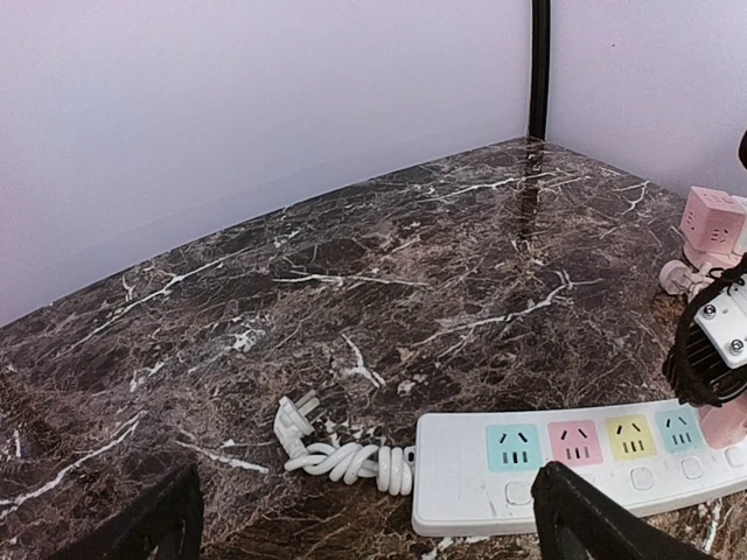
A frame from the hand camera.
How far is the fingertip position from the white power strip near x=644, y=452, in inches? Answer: 8.5 in.
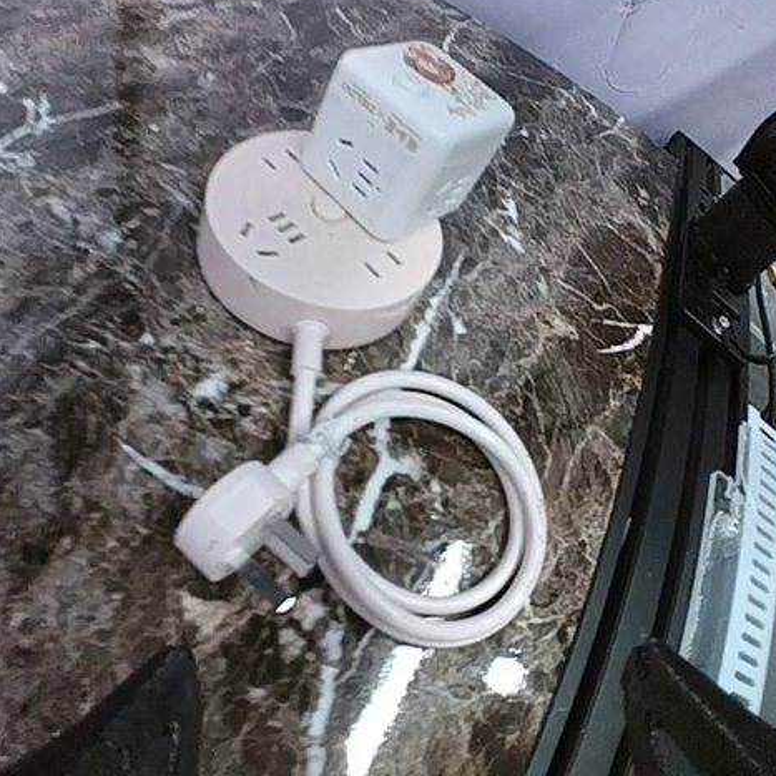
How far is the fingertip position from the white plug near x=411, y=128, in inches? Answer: 6.5 in.
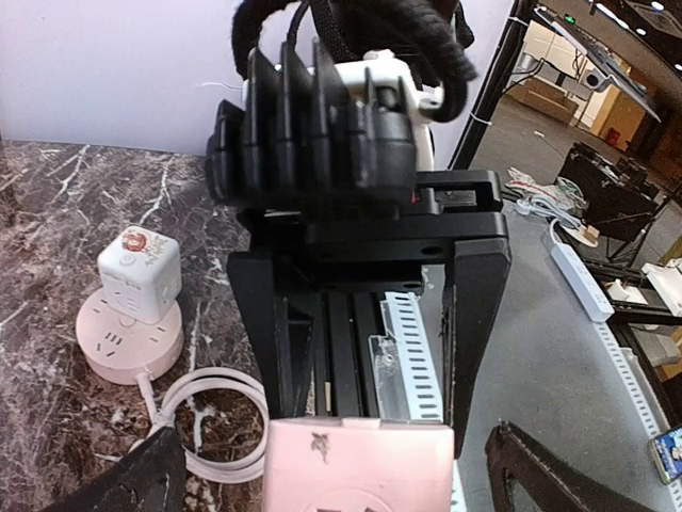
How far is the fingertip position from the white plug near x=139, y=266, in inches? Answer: 9.1 in.
